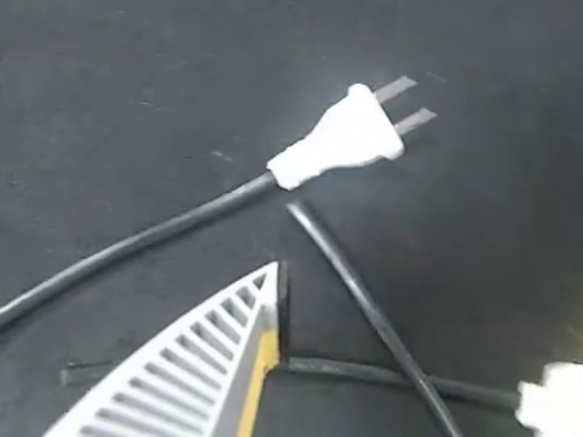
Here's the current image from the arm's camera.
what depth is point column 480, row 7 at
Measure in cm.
21.9
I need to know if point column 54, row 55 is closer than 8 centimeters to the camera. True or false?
false
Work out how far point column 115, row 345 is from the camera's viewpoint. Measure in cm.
18.8
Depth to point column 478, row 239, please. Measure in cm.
20.2
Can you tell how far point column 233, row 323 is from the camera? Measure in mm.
111
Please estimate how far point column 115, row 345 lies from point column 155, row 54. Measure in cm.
9.4
